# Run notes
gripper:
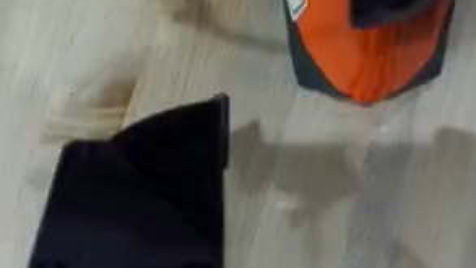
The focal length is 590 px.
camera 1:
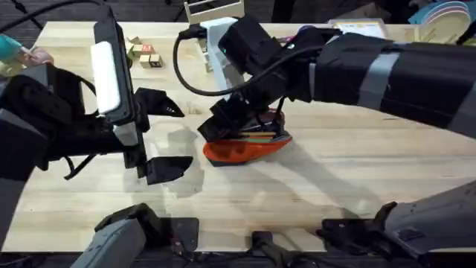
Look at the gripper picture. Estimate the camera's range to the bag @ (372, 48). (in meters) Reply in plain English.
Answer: I'd estimate 0.268 meters.
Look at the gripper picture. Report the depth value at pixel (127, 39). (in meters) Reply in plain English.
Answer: It's 0.349 meters away.
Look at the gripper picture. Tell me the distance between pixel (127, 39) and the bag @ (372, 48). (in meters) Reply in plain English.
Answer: roughly 0.152 meters
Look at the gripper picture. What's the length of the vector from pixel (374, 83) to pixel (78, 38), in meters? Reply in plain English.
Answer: approx 0.179 meters
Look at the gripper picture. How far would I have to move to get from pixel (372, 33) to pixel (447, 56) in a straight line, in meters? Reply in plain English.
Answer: The distance is about 0.084 meters.
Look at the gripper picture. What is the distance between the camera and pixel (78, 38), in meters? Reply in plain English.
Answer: The depth is 0.353 meters.
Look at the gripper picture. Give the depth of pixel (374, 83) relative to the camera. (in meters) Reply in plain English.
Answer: Estimated at 0.284 meters.
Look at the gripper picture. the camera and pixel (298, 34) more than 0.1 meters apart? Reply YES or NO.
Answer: YES
